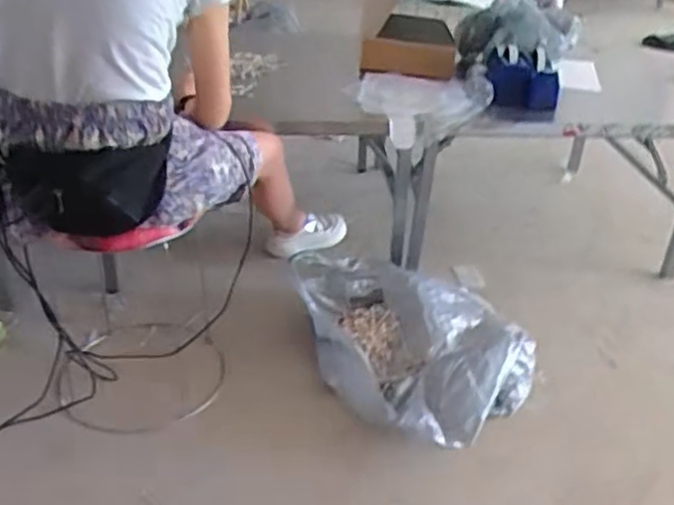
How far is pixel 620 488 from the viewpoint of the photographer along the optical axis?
1280 millimetres

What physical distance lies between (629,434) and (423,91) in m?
0.90

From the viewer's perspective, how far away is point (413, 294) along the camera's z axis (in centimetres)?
160.8

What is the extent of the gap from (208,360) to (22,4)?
77.3cm

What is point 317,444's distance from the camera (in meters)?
1.39

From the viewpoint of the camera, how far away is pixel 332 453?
1.37m

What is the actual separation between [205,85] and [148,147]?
7.84 inches

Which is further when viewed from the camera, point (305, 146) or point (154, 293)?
point (305, 146)

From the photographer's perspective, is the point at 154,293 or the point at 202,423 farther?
the point at 154,293

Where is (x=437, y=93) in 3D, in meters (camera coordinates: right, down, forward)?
(0.245, -0.387, 1.695)

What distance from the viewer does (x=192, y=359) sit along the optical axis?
1.50 meters

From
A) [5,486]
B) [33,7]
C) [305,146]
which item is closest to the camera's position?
[33,7]

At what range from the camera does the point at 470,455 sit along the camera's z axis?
4.507 ft

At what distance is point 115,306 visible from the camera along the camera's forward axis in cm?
168.1

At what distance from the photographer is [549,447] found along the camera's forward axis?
1381 millimetres

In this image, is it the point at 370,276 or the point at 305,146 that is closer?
the point at 370,276

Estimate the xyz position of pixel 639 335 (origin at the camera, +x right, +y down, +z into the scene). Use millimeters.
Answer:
(746, 205, 1716)

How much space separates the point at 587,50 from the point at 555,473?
1.29 metres

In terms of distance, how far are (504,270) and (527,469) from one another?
81.1cm

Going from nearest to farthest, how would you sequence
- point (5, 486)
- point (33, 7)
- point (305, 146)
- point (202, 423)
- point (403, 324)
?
point (33, 7) < point (5, 486) < point (202, 423) < point (403, 324) < point (305, 146)

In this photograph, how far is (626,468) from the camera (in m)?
1.32

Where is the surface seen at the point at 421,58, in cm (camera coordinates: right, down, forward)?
(24.7, -56.9, 203.4)

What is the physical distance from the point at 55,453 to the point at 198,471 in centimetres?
27.4
